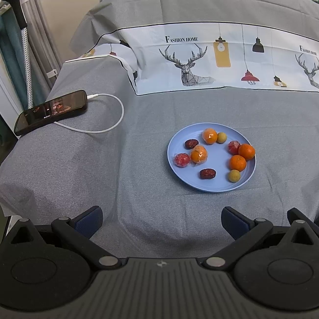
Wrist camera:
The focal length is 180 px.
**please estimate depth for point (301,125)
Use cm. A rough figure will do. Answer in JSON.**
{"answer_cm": 44}

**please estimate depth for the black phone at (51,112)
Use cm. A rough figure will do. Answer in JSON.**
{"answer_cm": 30}

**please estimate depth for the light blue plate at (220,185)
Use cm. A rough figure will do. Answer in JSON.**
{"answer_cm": 35}

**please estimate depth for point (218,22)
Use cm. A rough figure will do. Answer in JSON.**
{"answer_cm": 54}

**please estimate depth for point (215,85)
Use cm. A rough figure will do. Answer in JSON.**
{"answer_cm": 60}

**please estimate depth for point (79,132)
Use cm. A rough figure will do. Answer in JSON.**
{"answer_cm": 29}

